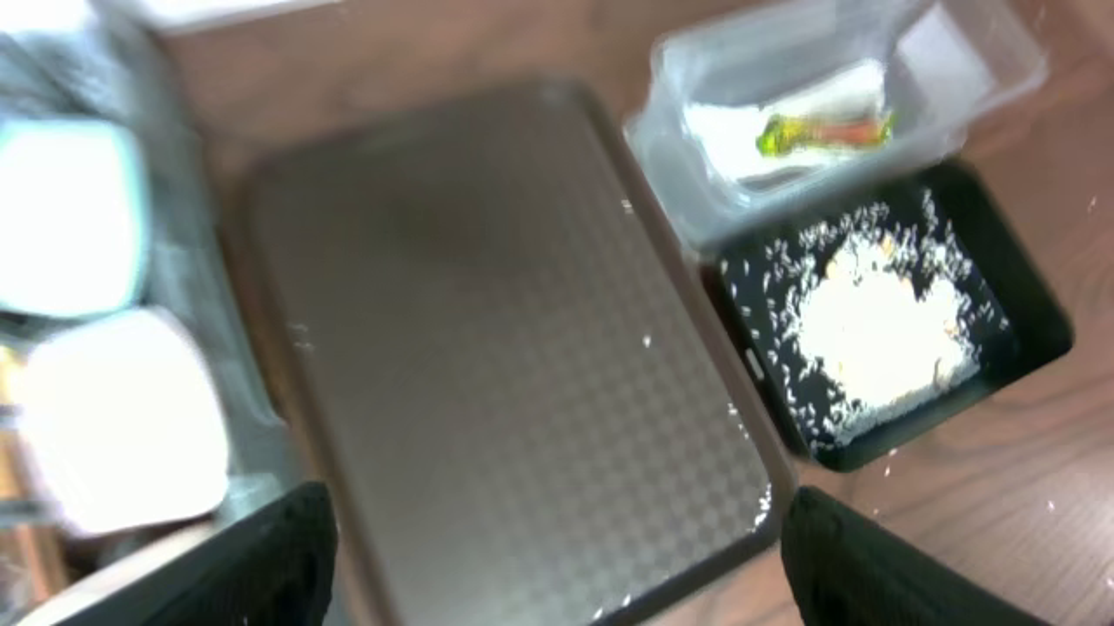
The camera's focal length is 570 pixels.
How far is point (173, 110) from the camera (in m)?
0.40
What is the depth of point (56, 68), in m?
0.35
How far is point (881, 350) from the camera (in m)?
0.46
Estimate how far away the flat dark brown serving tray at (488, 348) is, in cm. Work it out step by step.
Actual size: about 28.9 cm
Opposite edges: (316, 441), (695, 302)
Apparent size = sqrt((695 - 316)^2 + (441 - 302)^2) = 404 px
Depth = focal length * actual size / apparent size = 570 * 28.9 / 404 = 40.8 cm
